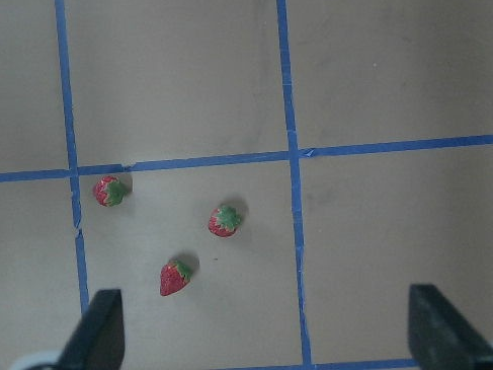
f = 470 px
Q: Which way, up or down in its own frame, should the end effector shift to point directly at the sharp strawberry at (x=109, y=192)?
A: Down.
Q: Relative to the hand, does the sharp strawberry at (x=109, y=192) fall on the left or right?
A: Left.
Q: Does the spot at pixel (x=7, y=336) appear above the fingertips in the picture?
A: No.
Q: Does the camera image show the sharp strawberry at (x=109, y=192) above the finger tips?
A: Yes.
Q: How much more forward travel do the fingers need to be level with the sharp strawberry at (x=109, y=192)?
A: 0.331 m.
